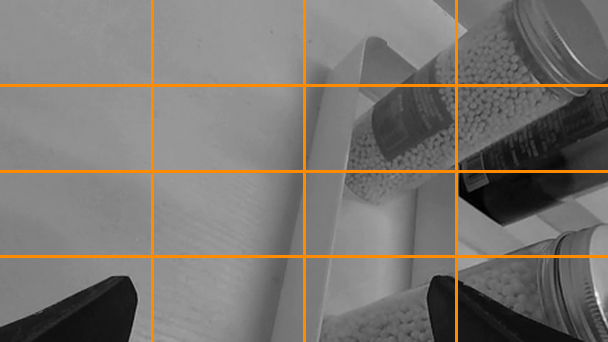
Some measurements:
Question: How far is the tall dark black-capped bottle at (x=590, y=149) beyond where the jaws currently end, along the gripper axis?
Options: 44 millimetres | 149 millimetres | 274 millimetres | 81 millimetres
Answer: 149 millimetres

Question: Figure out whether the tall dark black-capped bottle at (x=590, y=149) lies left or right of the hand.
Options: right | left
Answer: right

